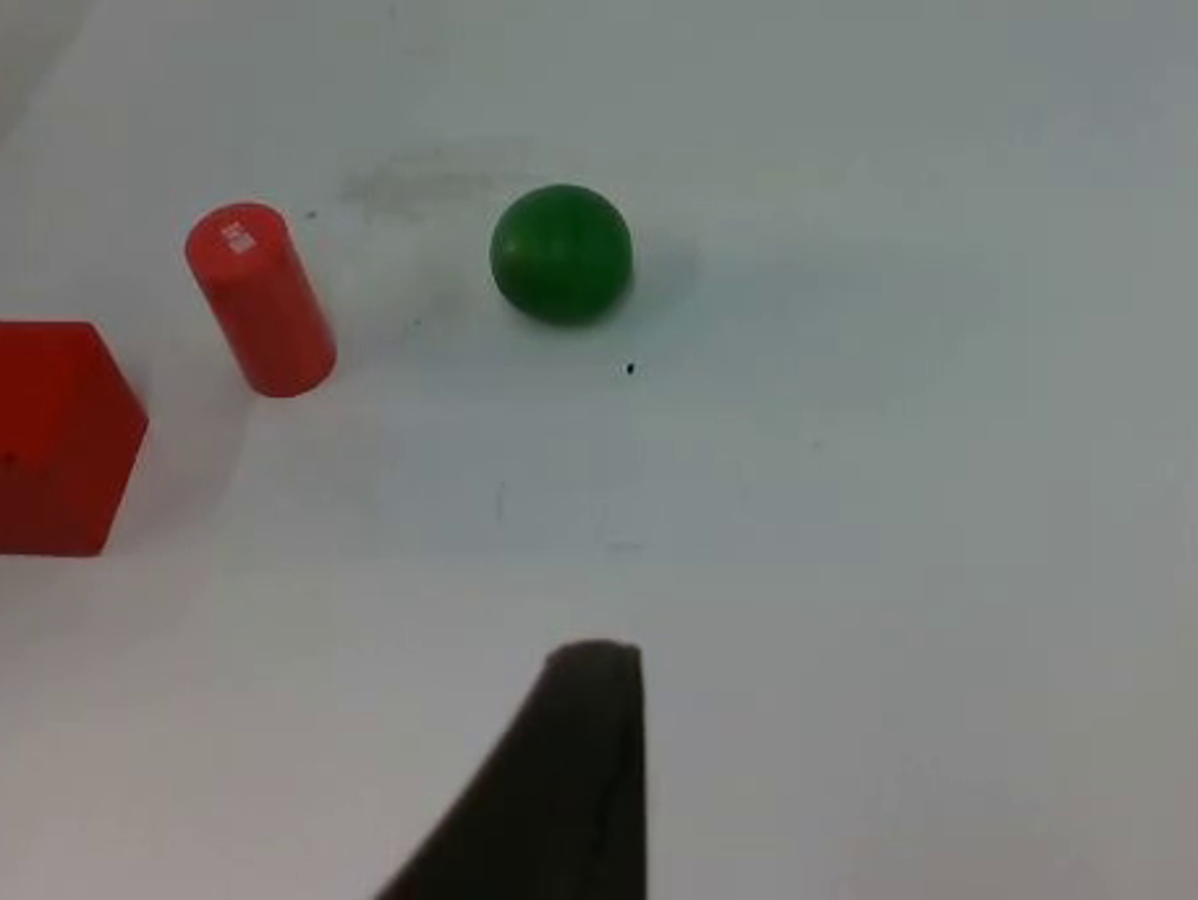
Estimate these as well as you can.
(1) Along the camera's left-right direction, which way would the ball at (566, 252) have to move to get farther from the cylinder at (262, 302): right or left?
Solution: right
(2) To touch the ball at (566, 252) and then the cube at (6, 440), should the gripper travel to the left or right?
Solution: left
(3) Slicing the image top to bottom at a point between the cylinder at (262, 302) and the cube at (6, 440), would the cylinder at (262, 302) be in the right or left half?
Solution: right
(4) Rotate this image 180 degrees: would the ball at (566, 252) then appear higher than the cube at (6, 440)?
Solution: no
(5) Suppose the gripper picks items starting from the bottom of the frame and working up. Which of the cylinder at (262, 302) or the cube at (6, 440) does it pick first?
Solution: the cube
